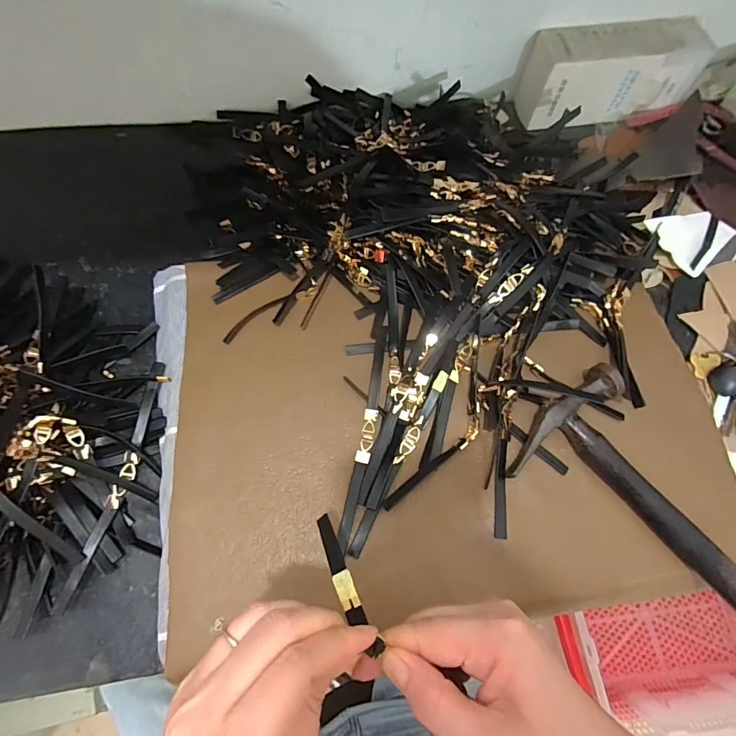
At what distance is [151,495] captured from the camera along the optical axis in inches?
14.16

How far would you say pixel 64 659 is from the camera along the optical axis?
1.013 ft

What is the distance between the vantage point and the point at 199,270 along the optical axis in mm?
428

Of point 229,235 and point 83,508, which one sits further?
point 229,235

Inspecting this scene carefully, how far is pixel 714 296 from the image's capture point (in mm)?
466

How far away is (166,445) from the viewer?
14.36 inches

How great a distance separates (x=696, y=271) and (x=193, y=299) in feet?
1.820

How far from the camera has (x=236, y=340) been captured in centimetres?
40.0

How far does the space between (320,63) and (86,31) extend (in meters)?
0.245

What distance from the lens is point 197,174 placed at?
1.619 ft

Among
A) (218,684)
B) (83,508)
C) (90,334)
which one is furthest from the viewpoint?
(90,334)

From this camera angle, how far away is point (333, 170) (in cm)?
46.6

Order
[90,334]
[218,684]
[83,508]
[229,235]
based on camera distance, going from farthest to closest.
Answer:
[229,235] → [90,334] → [83,508] → [218,684]

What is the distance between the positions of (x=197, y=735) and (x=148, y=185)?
1.713 ft

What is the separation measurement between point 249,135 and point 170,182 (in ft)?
0.398

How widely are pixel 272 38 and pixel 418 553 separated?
560 mm

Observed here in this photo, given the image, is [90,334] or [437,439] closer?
[437,439]

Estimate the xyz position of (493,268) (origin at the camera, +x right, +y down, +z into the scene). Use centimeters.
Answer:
(12.3, -9.6, 41.1)

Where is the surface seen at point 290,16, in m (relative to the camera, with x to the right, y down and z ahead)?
(-0.085, -0.379, 0.465)

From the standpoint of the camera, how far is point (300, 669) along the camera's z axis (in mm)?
167

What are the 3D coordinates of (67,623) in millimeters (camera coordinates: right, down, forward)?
(-246, 209, 322)

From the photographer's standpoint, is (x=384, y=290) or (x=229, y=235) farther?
(x=229, y=235)

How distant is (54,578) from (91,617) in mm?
44
